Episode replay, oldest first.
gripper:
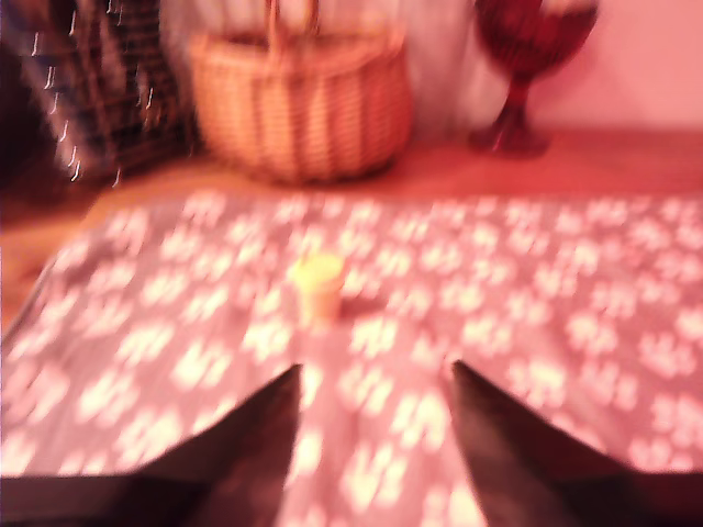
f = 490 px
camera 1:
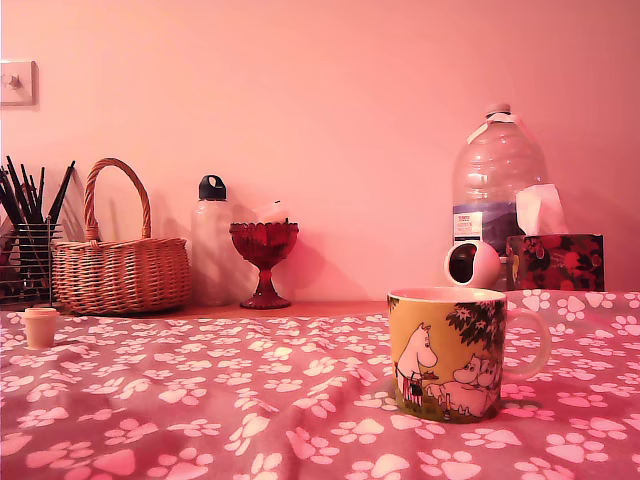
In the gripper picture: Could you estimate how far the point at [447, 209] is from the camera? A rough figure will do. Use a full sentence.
The z-distance from the camera to the point at [447, 209] is 463 millimetres.
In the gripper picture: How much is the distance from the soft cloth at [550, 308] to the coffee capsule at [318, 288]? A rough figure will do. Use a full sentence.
Going straight from the soft cloth at [550, 308] to the coffee capsule at [318, 288] covers 166 millimetres.
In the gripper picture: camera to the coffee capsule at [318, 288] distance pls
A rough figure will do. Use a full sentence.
The z-distance from the camera to the coffee capsule at [318, 288] is 308 millimetres.
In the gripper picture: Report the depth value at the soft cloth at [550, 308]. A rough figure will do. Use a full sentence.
Relative to the camera, the soft cloth at [550, 308] sits at a depth of 349 millimetres.
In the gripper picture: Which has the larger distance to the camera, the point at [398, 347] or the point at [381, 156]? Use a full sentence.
Between the point at [398, 347] and the point at [381, 156], the greater distance from the camera belongs to the point at [381, 156].
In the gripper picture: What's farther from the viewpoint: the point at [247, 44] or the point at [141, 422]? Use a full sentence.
For the point at [247, 44] versus the point at [141, 422], the deeper object is the point at [247, 44].
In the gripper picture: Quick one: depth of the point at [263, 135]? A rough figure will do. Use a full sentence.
In camera coordinates, the point at [263, 135] has a depth of 459 millimetres.
